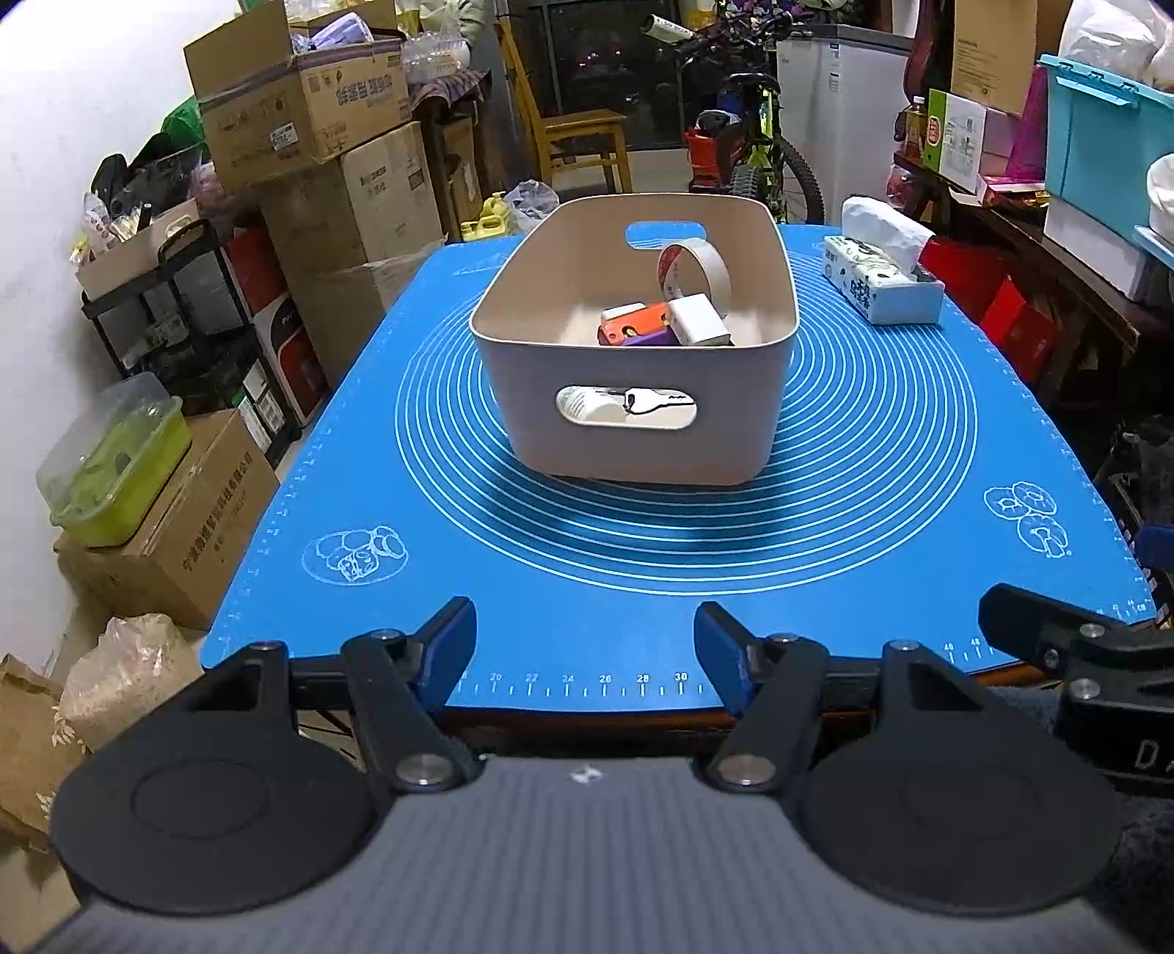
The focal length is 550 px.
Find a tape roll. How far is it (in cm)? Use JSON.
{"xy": [679, 279], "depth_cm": 54.4}
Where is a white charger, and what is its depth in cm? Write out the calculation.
Position in the image: (695, 319)
Endpoints: (669, 326), (721, 317)
Span in the image = √((721 - 669)² + (326 - 317)²) = 53 px
Real span ≈ 4.3 cm
Distance = focal length · real span / span in the image = 550 · 4.3 / 53 = 44.6 cm
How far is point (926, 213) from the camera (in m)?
1.175
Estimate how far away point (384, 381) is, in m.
0.517
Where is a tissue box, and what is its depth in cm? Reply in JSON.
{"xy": [890, 296], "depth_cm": 47.5}
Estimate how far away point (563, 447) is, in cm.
35.7
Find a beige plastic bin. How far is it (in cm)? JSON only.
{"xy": [536, 323], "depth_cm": 45.7}
